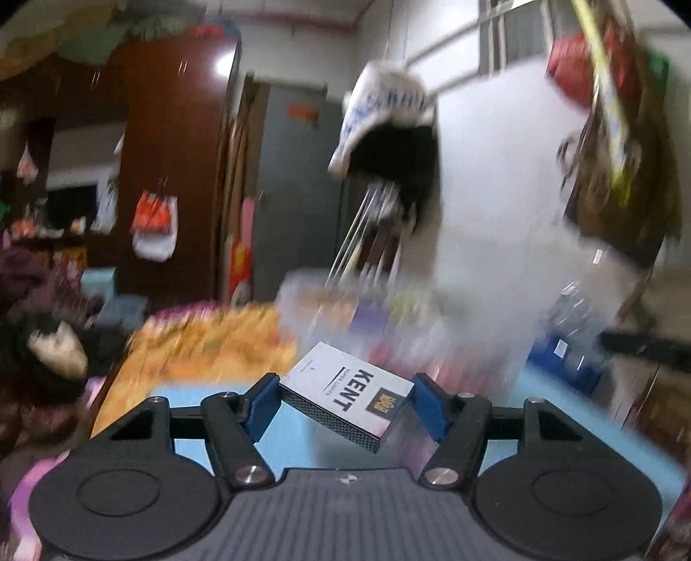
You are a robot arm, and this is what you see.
white Kent cigarette pack position in the image: <345, 394>
camera-to-surface at <556, 126> distance: 73.4 centimetres
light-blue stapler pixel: No light-blue stapler in this image
pixel of the orange patterned cloth: <207, 340>
